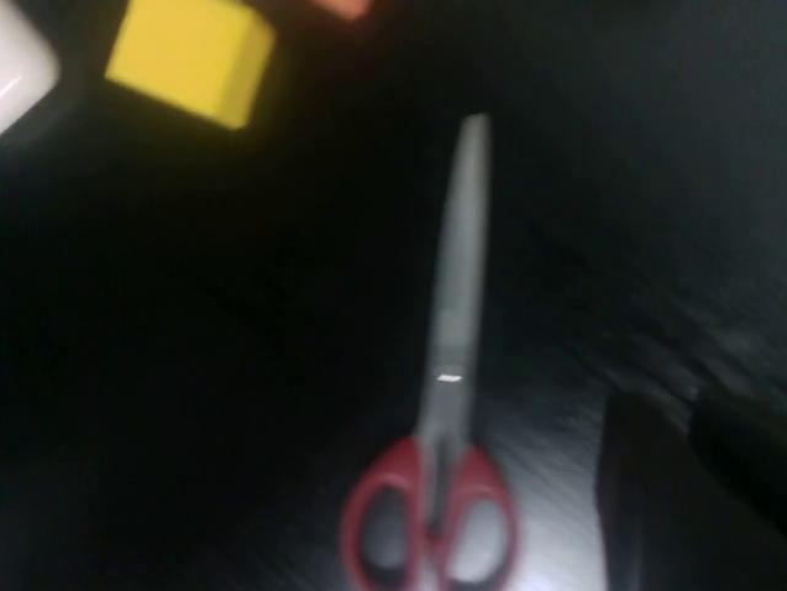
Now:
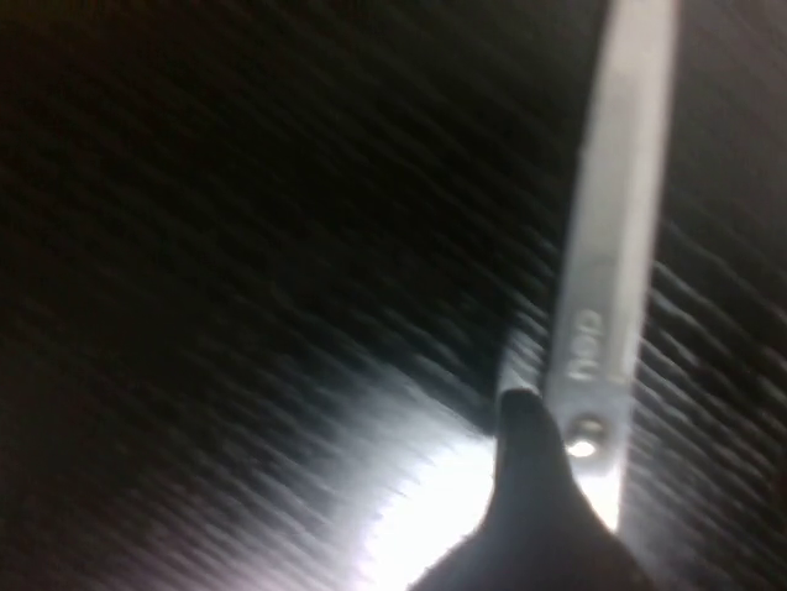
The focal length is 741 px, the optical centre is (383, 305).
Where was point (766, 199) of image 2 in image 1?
[520, 249]
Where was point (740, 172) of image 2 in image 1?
[506, 236]
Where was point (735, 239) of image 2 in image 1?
[506, 266]
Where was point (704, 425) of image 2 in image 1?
on the gripper
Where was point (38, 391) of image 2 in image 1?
[190, 325]
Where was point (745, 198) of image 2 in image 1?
[510, 248]
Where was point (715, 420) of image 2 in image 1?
on the gripper
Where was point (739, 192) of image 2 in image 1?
[506, 245]
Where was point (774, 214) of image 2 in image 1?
[524, 256]
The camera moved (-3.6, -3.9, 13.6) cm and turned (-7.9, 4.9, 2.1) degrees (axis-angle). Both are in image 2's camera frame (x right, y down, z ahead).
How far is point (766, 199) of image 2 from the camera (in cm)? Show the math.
In image 1: (520, 249)
Lens distortion: small
Corrected for the turn = (520, 249) rotated by (7.9, -4.9, -2.1) degrees = (453, 142)
Shift in x = 453 - 766 = -313 px
Pixels from centre = 453 - 383 = 70 px
Depth = (focal length · move right - pixels from centre · move ahead) / shift = (741 · (-3.6) - 70 · 13.6) / (-313) = (-2667.6 - 952) / (-313) = -3619.6 / (-313) = 11.6 cm
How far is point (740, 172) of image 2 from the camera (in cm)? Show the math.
In image 1: (506, 236)
Lens distortion: small
Corrected for the turn = (506, 236) rotated by (7.9, -4.9, -2.1) degrees = (439, 129)
Shift in x = 439 - 740 = -301 px
Pixels from centre = 439 - 383 = 56 px
Depth = (focal length · move right - pixels from centre · move ahead) / shift = (741 · (-3.6) - 56 · 13.6) / (-301) = (-2667.6 - 761.6) / (-301) = -3429.2 / (-301) = 11.4 cm
